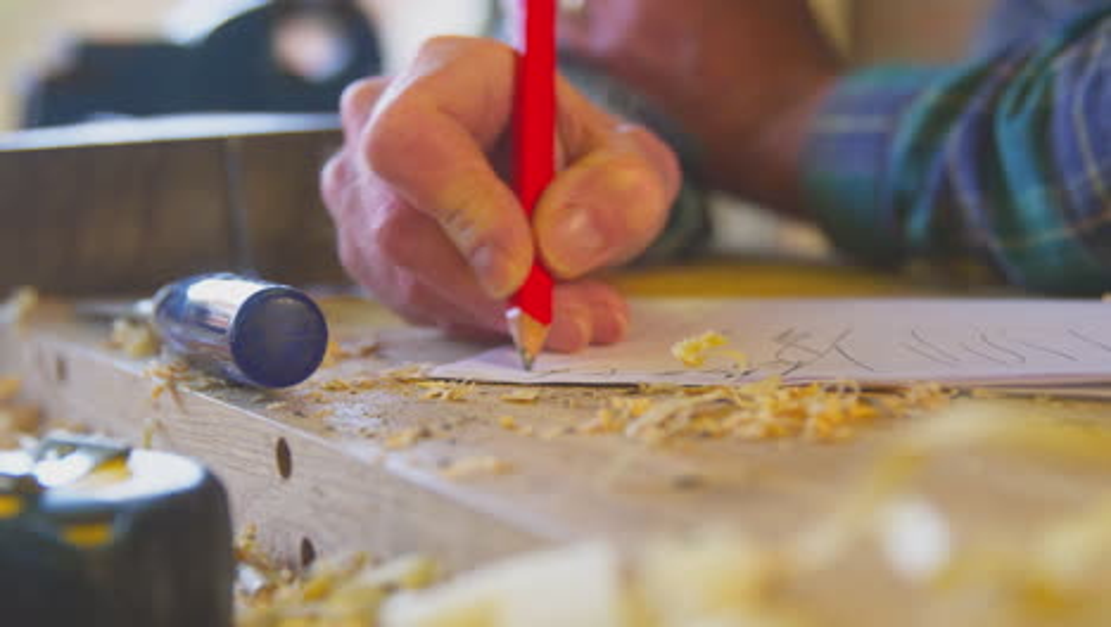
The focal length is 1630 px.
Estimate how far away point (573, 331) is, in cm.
50.7
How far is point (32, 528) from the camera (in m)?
0.364
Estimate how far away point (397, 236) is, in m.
0.527
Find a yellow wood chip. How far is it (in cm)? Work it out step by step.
Location: (475, 469)
Edge pixels: (440, 471), (511, 466)
Size in pixels = sqrt((511 - 440)^2 + (471 - 466)^2) = 71 px
True size ≈ 1.7 cm
Distance from the camera = focal length * true size / size in pixels = 1630 * 1.7 / 71 = 39.0 cm
